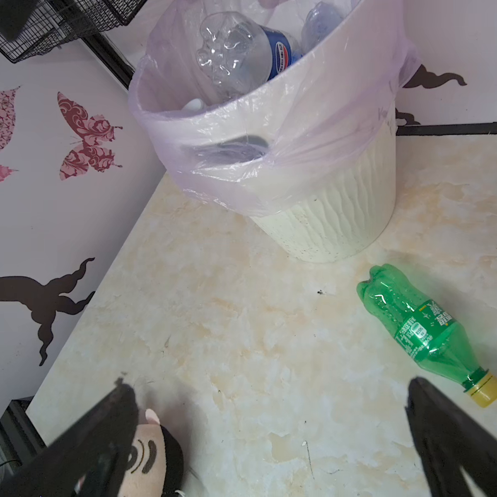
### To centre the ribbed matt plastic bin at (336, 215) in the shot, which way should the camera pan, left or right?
Right

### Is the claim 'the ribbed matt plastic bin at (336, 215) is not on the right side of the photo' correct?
No

